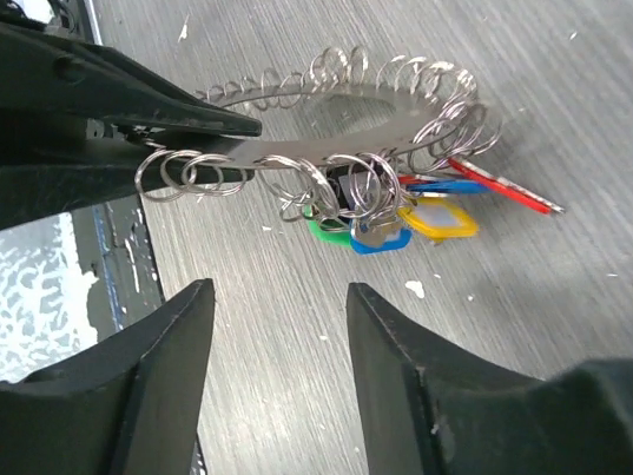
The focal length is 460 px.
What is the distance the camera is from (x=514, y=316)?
20.8 cm

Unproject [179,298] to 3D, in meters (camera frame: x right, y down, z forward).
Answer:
(-0.037, 0.017, 0.124)

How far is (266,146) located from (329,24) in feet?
0.487

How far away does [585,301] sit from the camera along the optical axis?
0.194 metres

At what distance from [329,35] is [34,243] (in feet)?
1.309

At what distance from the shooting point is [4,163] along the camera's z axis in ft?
0.432

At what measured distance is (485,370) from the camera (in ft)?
0.258

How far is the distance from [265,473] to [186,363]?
20.8cm

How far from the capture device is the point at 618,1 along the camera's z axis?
0.196m

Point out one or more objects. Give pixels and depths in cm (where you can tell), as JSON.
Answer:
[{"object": "keys", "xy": [424, 210], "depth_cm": 17.6}, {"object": "keyring", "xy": [369, 132]}]

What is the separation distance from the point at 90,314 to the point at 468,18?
37.6 cm

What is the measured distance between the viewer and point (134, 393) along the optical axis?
71mm

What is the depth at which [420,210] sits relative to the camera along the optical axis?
0.575ft

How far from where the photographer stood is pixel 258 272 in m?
0.298

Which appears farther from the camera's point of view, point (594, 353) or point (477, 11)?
point (477, 11)

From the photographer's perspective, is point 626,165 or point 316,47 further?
point 316,47

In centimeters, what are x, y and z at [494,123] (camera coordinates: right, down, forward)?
(8.3, -5.3, 22.0)

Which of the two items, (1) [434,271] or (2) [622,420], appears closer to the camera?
(2) [622,420]
